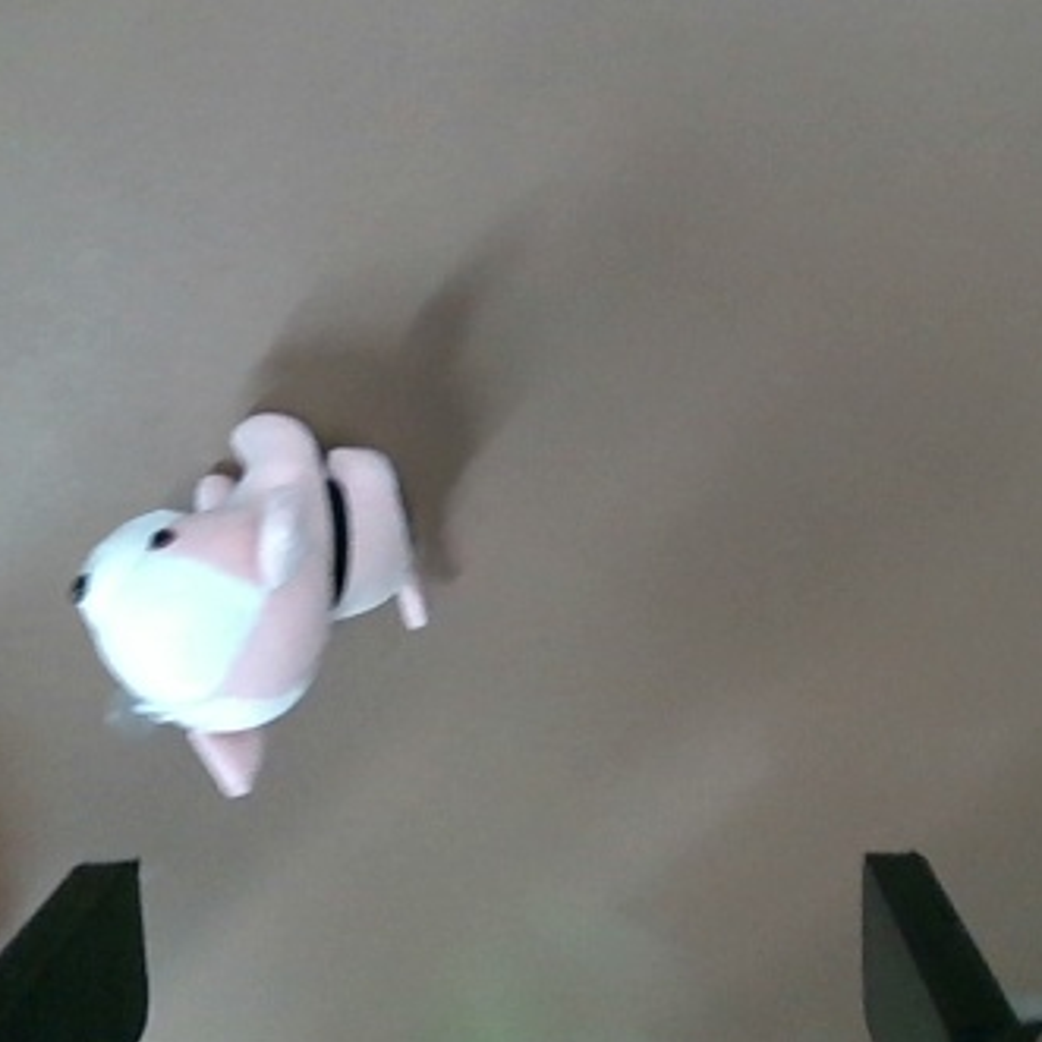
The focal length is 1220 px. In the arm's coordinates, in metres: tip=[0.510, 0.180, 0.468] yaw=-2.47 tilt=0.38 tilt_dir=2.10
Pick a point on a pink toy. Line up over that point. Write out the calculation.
Pink toy: pixel (209, 605)
Spot straight below the gripper: (602, 90)
Gap right in the image: about -0.170 m
Gap up in the image: about -0.190 m
Image right, in the arm's axes = (cos(yaw), sin(yaw)) = (cos(-2.47), sin(-2.47)) = (-0.783, -0.622)
Image up, in the arm's axes = (-sin(yaw), cos(yaw)) = (0.622, -0.783)
Move = gap right * image right + gap up * image up = -0.170 * (-0.783, -0.622) + (-0.190) * (0.622, -0.783) = (0.015, 0.255) m
Target = tip + move = (0.510, 0.180) + (0.015, 0.255) = (0.525, 0.435) m
Length of the move = sqrt(0.015^2 + 0.255^2) = 0.255 m
Already lined up (within 0.02 m)? 0.255 >= 0.02, so no
